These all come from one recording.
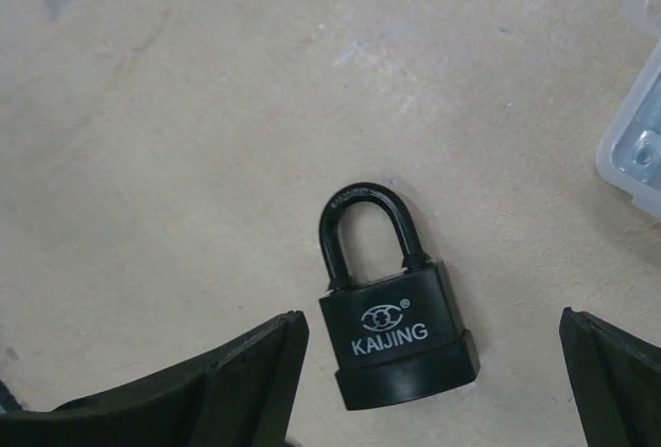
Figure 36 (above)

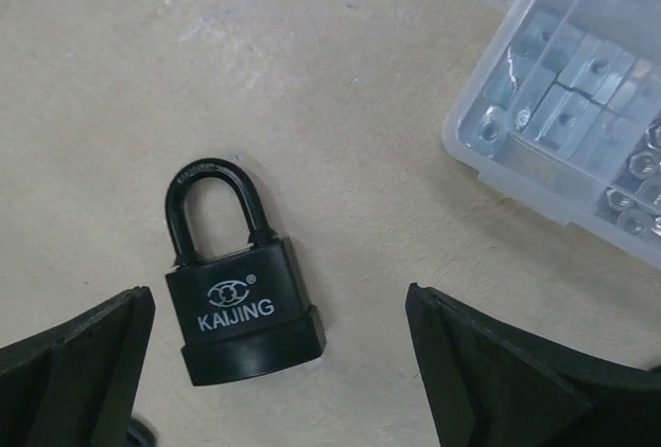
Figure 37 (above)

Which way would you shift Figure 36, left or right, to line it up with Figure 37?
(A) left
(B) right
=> A
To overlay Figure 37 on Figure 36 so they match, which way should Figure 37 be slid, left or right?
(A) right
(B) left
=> A
